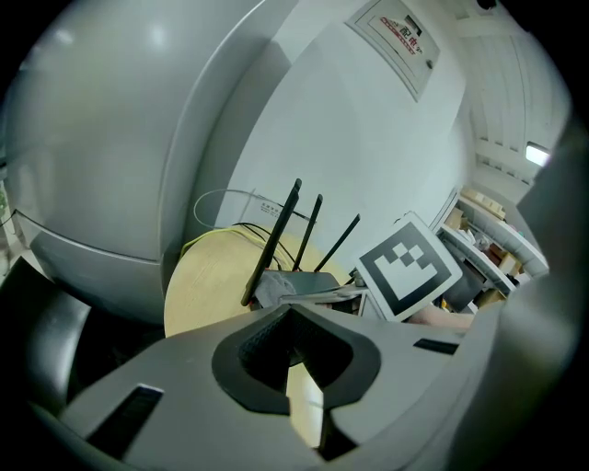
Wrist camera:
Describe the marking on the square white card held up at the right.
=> A blocky black-and-white fiducial pattern
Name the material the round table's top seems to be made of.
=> It seems to be made of light-coloured wood.
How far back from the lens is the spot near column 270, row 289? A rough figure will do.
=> It's about 0.20 meters away.
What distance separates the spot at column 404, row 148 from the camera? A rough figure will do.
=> Estimated at 0.52 meters.
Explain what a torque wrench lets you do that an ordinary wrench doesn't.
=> It lets you tighten a bolt or nut to a specific, measured torque.
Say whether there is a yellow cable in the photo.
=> Yes, there is a yellow cable in the photo.
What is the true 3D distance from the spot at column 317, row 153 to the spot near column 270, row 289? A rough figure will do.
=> My estimate is 0.49 meters.
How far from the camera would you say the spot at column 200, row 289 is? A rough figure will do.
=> That's 0.21 meters.
